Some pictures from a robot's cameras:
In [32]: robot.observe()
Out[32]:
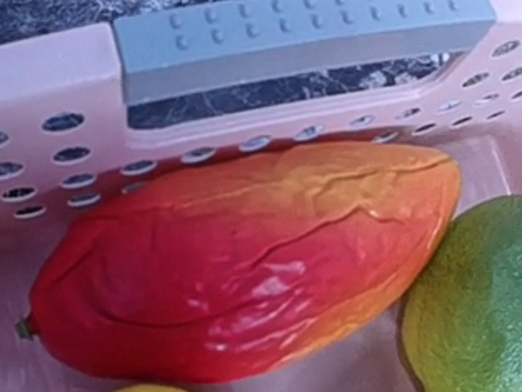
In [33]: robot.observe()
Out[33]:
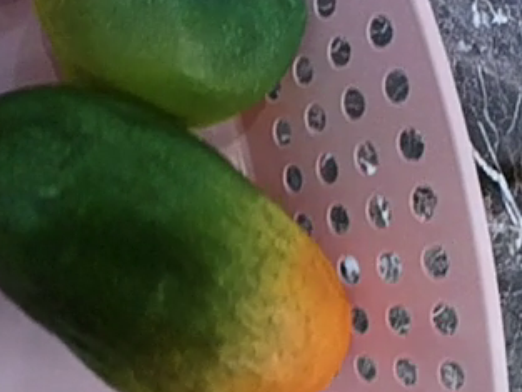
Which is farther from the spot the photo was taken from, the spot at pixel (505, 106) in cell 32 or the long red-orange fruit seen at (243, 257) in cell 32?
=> Of the pair the spot at pixel (505, 106) in cell 32 and the long red-orange fruit seen at (243, 257) in cell 32, the one farther out is the spot at pixel (505, 106) in cell 32.
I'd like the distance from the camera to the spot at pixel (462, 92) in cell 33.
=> Looking through the camera, the spot at pixel (462, 92) in cell 33 is about 27.9 cm away.
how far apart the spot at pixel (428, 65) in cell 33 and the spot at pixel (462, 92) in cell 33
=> The distance separating the spot at pixel (428, 65) in cell 33 and the spot at pixel (462, 92) in cell 33 is roughly 16.0 cm.
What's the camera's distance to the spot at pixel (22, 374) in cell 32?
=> The camera is separated from the spot at pixel (22, 374) in cell 32 by 14.6 cm.
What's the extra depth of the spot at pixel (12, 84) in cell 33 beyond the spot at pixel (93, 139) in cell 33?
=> Measured from the camera, the spot at pixel (12, 84) in cell 33 sits behind the spot at pixel (93, 139) in cell 33 by 4.1 cm.
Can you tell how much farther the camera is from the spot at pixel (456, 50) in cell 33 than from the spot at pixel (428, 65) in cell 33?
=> Relative to the spot at pixel (428, 65) in cell 33, the spot at pixel (456, 50) in cell 33 is further back by 15.0 cm.
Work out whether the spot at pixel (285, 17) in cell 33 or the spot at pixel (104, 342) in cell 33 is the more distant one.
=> Between the spot at pixel (285, 17) in cell 33 and the spot at pixel (104, 342) in cell 33, the one lying at greater depth is the spot at pixel (285, 17) in cell 33.
